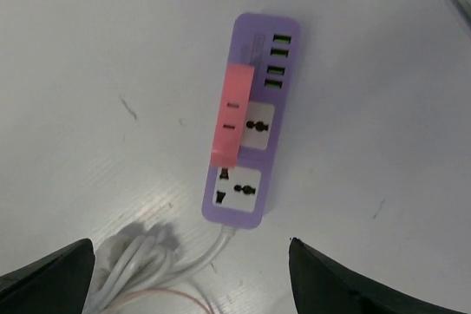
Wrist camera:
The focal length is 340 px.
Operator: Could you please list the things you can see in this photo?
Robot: Power strip, pink piece, white cable, black gripper fingers
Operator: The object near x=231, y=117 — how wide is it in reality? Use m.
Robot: 0.018
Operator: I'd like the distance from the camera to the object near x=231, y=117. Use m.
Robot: 0.224
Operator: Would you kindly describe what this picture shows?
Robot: A purple power strip with a pink piece on it lies on a pale surface beside a bundled white cable, with two dark gripper fingers at the bottom edge.
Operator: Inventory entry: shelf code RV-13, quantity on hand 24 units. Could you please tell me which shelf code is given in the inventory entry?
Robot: RV-13
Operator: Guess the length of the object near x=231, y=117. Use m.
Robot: 0.067
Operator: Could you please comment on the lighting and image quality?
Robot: Dim, slightly soft and grainy
